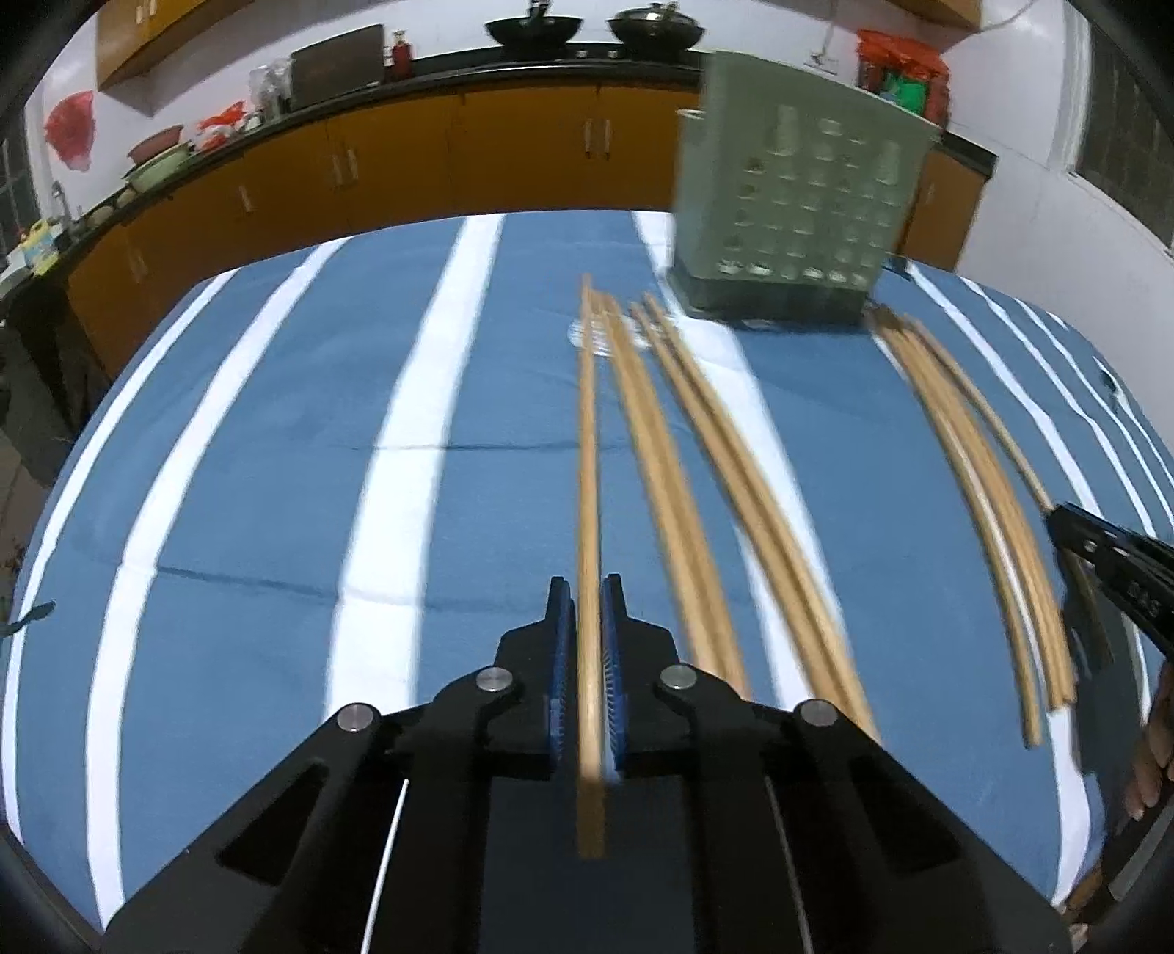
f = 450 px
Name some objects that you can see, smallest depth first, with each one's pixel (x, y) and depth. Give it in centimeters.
- wooden cabinet: [294, 179], 98.7 cm
- wooden cabinet: [393, 158], 101.9 cm
- wooden cabinet: [515, 148], 105.7 cm
- wooden cabinet: [635, 150], 108.7 cm

